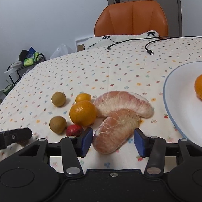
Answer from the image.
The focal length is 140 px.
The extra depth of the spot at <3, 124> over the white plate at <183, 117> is 10 cm.
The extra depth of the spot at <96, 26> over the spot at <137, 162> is 67 cm.
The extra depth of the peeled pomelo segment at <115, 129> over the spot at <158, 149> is 8 cm.
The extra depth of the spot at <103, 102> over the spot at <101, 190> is 16 cm.
